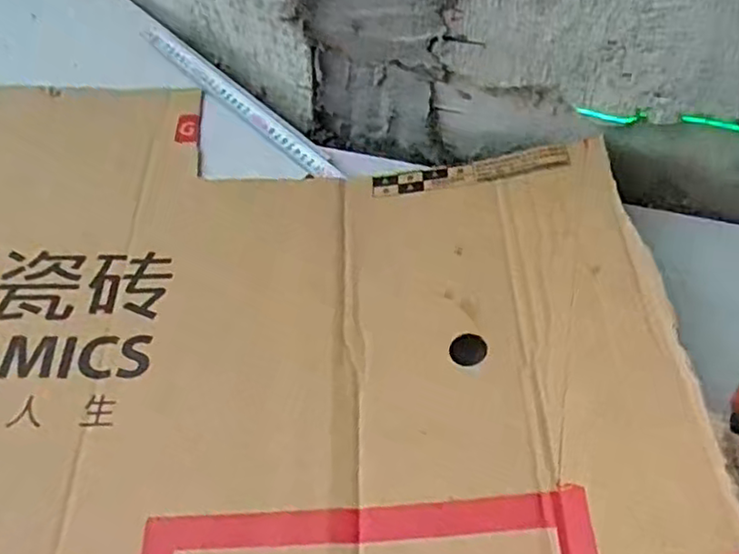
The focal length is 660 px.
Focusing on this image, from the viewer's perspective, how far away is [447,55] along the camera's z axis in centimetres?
57.8

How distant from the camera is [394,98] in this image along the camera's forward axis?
0.66 m

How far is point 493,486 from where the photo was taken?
452 mm

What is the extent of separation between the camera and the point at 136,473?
1.628 ft

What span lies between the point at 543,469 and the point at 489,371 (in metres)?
0.09

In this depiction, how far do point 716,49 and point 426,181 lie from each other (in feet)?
0.85

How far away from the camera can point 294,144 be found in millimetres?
689

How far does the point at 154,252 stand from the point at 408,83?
28.6 centimetres

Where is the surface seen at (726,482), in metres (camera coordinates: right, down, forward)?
(0.210, 0.121, 0.392)

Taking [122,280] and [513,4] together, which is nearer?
[513,4]

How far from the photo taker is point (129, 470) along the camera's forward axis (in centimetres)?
49.7

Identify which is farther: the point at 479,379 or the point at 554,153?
the point at 554,153

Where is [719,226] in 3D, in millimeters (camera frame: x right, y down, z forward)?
(336, -48, 638)

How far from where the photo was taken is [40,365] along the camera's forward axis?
0.55 metres

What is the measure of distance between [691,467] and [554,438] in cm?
8.6

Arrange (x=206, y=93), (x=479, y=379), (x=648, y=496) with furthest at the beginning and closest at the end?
(x=206, y=93), (x=479, y=379), (x=648, y=496)

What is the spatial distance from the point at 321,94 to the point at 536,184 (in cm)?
24.0

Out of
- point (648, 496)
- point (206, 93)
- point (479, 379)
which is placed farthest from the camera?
point (206, 93)

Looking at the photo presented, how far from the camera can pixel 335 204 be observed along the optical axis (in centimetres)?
63.6

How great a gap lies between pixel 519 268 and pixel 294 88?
1.006 ft

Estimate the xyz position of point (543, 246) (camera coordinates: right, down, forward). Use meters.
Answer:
(0.146, -0.026, 0.559)

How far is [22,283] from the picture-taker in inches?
23.48

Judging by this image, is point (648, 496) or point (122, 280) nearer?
point (648, 496)
